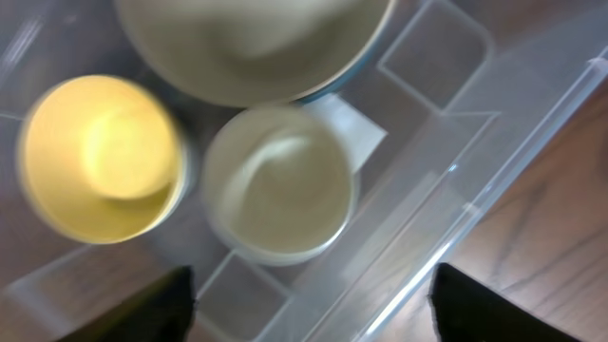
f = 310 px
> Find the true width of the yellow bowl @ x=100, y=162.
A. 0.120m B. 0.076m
A. 0.120m
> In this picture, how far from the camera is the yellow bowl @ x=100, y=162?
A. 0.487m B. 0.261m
B. 0.261m
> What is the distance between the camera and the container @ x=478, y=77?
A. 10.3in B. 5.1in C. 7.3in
A. 10.3in
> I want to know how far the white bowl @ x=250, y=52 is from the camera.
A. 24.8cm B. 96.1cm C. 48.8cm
A. 24.8cm
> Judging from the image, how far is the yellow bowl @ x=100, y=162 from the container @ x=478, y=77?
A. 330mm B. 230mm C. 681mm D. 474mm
A. 330mm
